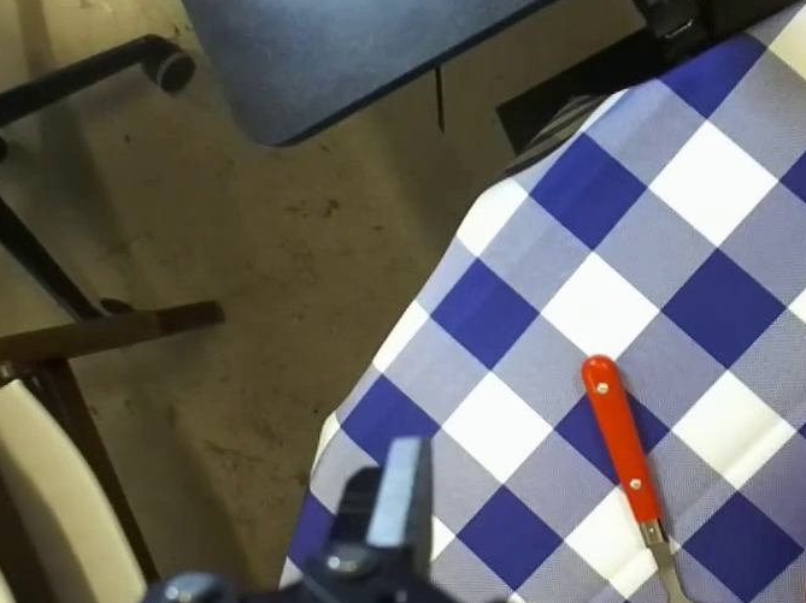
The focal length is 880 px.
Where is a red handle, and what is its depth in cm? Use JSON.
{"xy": [602, 380], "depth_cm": 42.9}
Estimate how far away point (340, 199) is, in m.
1.241
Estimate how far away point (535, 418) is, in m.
0.452
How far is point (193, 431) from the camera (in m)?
1.374
